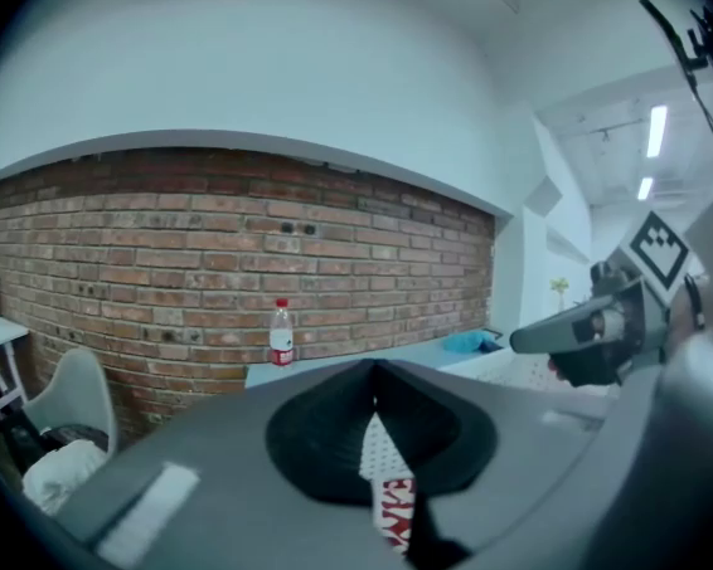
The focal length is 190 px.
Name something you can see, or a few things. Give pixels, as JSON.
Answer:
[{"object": "lettered garment", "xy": [396, 512]}]

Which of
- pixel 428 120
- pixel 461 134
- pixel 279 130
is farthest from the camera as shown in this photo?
pixel 461 134

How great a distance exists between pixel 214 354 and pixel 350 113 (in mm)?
865

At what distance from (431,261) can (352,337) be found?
472mm

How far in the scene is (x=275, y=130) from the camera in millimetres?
391

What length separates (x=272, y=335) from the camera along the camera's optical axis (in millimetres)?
518

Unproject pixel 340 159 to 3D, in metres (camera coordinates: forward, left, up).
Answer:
(0.517, 0.054, 0.390)

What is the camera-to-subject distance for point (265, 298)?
22.41 inches

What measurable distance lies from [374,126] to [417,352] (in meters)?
0.836

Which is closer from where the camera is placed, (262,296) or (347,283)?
(262,296)

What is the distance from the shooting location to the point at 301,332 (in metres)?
0.624

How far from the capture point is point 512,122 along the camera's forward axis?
693 millimetres

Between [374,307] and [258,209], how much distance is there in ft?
1.716

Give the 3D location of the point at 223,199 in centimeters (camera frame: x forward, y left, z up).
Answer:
(48.4, 40.9, 25.1)

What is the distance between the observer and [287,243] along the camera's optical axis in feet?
1.889

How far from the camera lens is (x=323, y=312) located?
0.644 metres

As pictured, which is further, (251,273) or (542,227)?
(542,227)

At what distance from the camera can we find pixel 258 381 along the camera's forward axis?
19.28 inches
